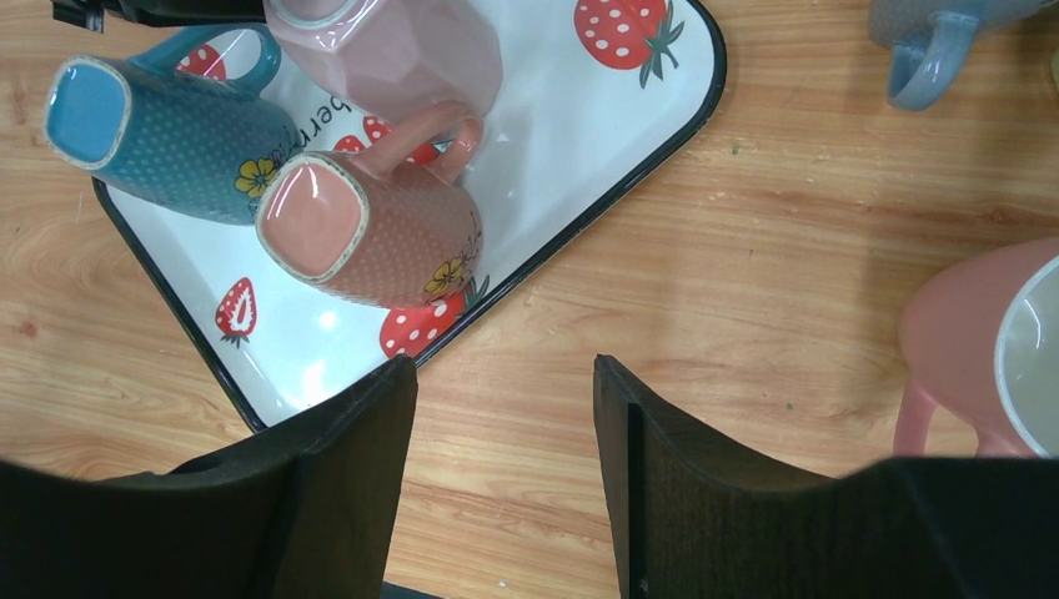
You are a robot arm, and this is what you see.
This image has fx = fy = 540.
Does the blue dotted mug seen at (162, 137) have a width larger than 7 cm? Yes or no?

Yes

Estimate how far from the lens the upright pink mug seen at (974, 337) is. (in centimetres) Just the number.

17.9

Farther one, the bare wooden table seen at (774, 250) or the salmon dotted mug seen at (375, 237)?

bare wooden table

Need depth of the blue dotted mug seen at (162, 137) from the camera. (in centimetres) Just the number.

25.6

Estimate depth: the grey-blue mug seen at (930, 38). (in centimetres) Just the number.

21.7

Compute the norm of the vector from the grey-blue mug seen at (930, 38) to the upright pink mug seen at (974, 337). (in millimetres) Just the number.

126

